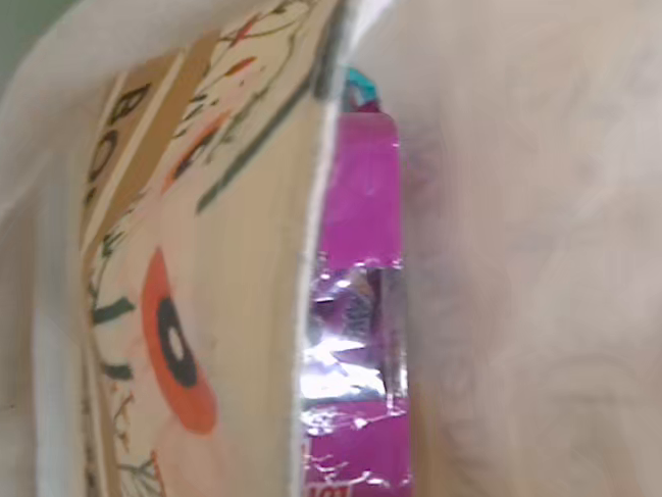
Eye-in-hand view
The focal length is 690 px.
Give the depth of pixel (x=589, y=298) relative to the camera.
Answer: Around 8.5 inches
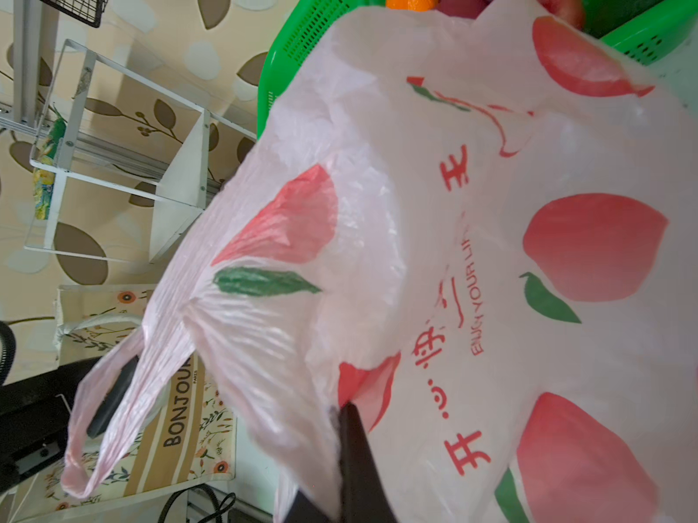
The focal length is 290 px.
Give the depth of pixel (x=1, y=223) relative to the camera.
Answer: Around 22.0 inches
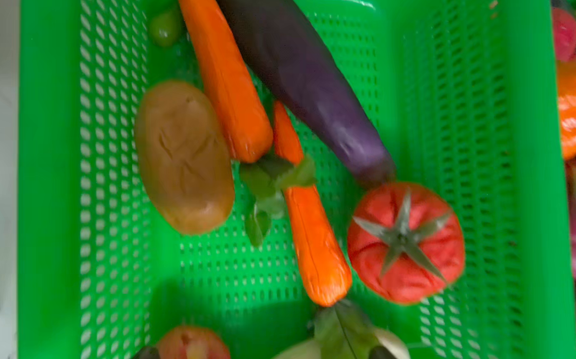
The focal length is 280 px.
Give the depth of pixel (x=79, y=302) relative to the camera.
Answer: Around 4.5 inches
